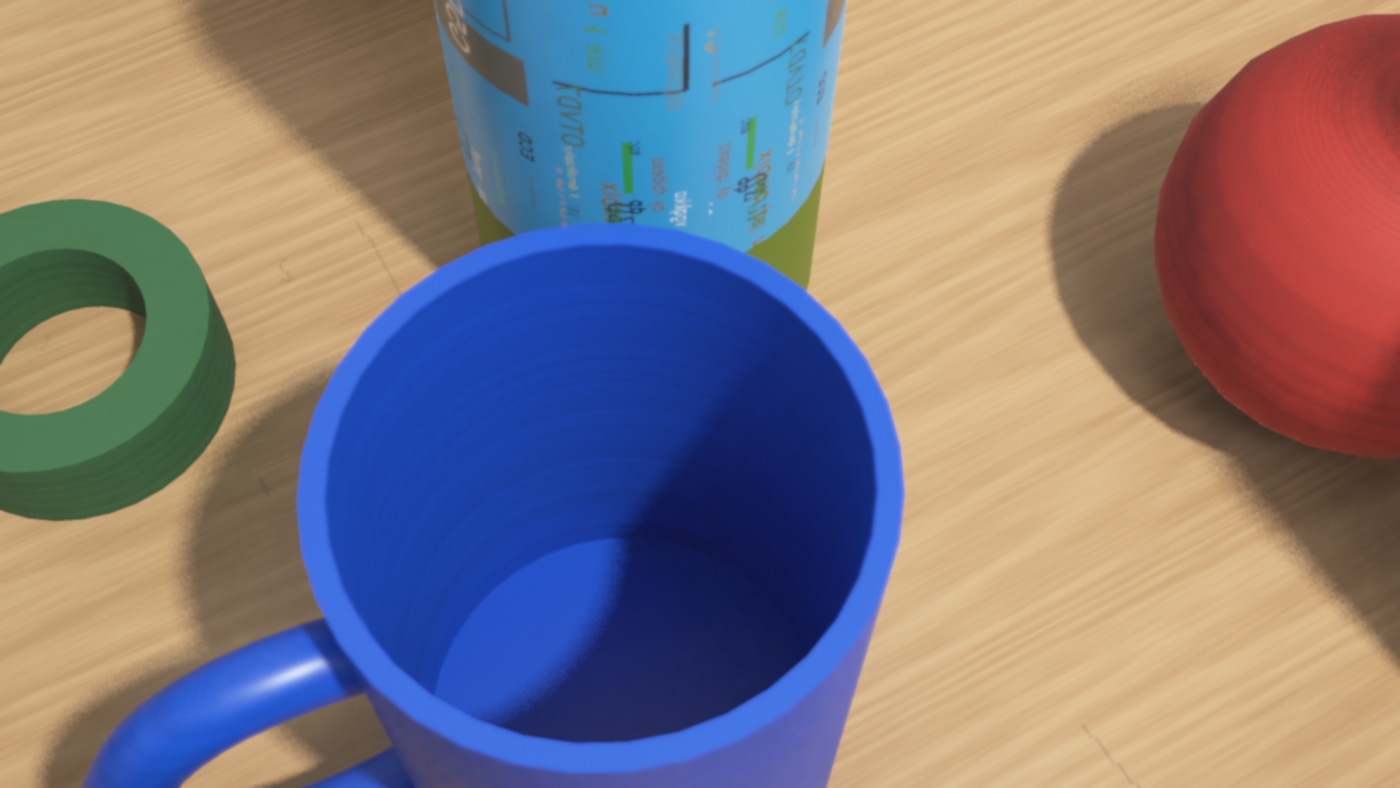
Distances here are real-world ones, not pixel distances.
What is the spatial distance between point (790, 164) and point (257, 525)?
0.359 ft

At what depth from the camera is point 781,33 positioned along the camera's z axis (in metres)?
0.216

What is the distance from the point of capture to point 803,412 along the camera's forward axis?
20.8 cm

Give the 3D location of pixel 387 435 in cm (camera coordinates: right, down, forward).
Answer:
(-3.8, 0.5, 20.2)

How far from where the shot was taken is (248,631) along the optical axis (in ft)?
0.882

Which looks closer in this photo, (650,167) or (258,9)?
(650,167)

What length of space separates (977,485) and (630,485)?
0.065 m

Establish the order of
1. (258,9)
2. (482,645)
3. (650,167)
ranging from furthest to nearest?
1. (258,9)
2. (482,645)
3. (650,167)

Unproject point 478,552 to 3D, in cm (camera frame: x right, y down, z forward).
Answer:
(-3.4, 2.4, 25.3)

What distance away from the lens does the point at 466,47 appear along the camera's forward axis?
224 mm

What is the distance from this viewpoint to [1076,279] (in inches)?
11.93

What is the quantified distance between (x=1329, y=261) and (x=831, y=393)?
0.294ft

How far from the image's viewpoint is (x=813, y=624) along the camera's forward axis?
0.819 ft

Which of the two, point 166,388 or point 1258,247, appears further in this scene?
point 166,388

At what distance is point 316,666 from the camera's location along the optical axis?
183 millimetres

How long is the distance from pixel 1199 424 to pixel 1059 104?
72 millimetres

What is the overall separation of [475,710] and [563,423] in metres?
0.054

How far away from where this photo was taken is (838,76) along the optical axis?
325mm

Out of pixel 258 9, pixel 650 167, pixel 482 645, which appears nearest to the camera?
pixel 650 167

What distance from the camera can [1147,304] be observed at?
30.1 centimetres

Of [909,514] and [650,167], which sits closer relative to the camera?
[650,167]

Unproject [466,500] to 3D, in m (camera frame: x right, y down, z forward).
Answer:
(-0.034, 0.015, 0.237)

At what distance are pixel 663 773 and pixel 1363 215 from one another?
0.136 meters
